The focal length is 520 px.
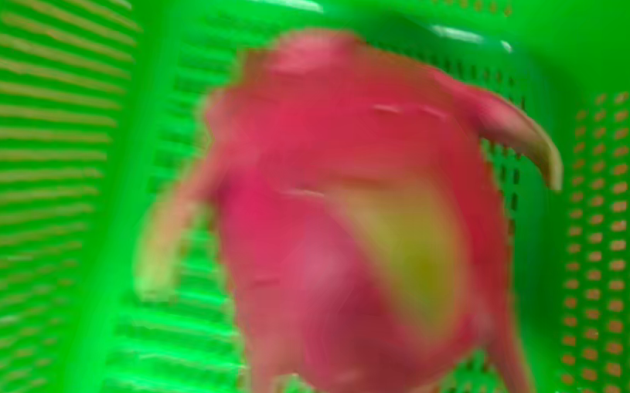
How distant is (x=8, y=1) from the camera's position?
184mm

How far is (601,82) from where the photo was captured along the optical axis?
0.221 meters

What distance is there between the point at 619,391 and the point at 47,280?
0.227 meters

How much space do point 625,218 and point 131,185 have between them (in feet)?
0.699

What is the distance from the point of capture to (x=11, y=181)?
7.74 inches

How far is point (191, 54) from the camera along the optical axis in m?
0.259

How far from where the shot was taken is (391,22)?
0.263 meters

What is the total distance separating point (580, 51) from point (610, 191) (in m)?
0.064

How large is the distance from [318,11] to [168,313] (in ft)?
0.510

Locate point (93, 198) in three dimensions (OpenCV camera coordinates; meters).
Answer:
(-0.097, 0.000, 0.235)

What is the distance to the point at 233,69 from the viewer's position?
257mm

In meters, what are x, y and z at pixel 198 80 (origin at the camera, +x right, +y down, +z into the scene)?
(-0.057, -0.054, 0.256)

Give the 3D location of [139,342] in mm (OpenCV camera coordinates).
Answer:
(-77, 59, 236)

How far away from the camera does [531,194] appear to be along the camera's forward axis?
0.808 ft

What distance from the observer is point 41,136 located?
0.675 ft

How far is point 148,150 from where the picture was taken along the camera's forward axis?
0.821 ft
